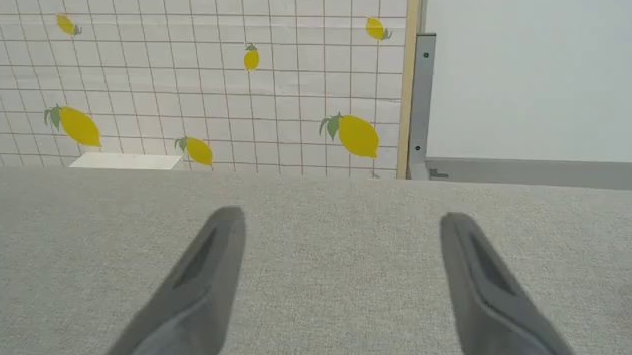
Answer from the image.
The photo places point (409,11) at a depth of 87.3 cm.
In camera coordinates, point (505,166) has a depth of 115.7 cm.
Between point (356,276) and point (174,301), the lens is nearest to point (174,301).
distance from point (408,24) to point (628,140) is roughly 59.7 cm
The z-distance from the camera to point (408,24) is 88.3 cm.
